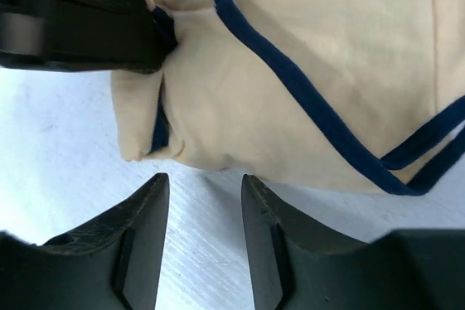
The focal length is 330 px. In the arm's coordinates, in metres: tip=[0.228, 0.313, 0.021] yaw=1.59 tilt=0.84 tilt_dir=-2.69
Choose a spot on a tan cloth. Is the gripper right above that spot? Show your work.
Tan cloth: pixel (371, 13)
Where the gripper would land: (212, 168)
Offset right in the picture ≈ 0.067 m
Offset up in the picture ≈ 0.070 m
Picture right, in the arm's axes = (cos(yaw), sin(yaw)) = (cos(1.59), sin(1.59)) = (-0.019, 1.000)
Picture up, in the arm's axes = (-sin(yaw), cos(yaw)) = (-1.000, -0.019)
Move = offset right × picture right + offset up × picture up = 0.067 × (-0.019, 1.000) + 0.070 × (-1.000, -0.019) = (-0.071, 0.066) m
Goal = tip + move = (0.228, 0.313) + (-0.071, 0.066) = (0.157, 0.379) m
Length of the move = √((-0.071)² + 0.066²) = 0.097 m
Lined up (within 0.02 m)? 0.097 ≥ 0.02, so no
